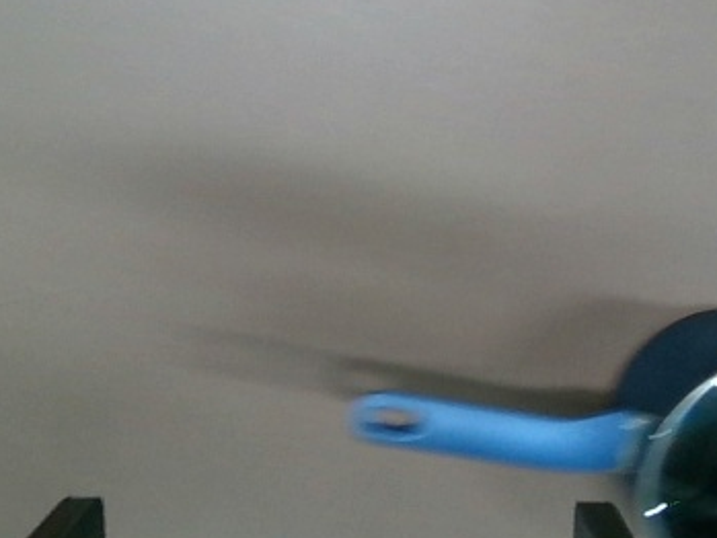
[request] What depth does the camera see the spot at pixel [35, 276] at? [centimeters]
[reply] 50.1cm.
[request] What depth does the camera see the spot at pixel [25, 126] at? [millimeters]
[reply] 474mm.
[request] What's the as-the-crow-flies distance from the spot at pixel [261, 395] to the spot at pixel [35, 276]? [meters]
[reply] 0.159m.
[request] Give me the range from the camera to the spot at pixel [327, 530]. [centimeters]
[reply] 55.7cm.
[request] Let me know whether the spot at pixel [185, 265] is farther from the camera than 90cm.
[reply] No.
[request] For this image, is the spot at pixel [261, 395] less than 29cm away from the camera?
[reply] No.
